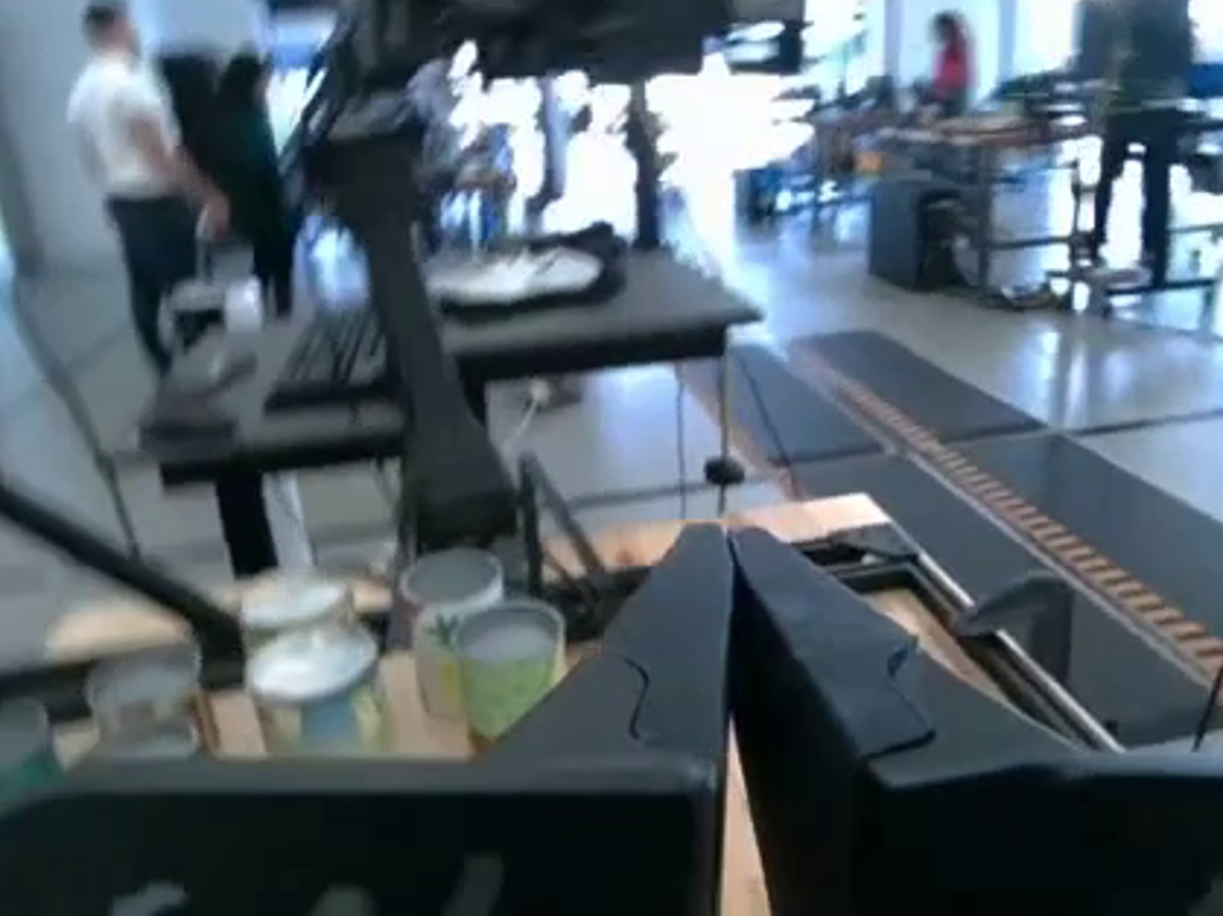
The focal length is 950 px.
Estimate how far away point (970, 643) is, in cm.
70.5
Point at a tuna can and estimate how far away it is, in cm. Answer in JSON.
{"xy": [316, 695], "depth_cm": 48.1}
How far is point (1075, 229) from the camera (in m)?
4.585
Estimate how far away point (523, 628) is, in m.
0.548
